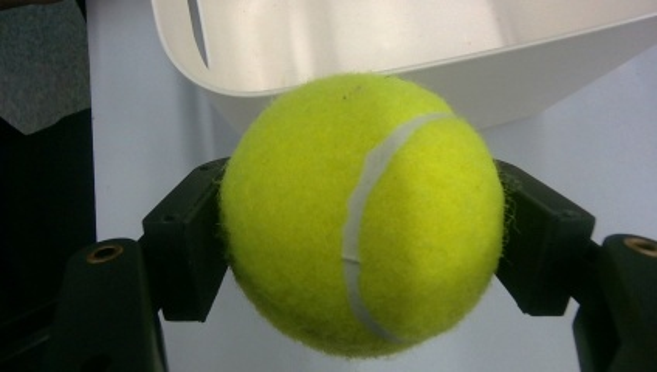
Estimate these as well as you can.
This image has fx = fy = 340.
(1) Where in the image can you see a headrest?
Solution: I can't spot any headrest.
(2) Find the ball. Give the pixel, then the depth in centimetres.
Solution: (360, 213), 5.9 cm
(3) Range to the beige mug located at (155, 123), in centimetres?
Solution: I don't see a beige mug.
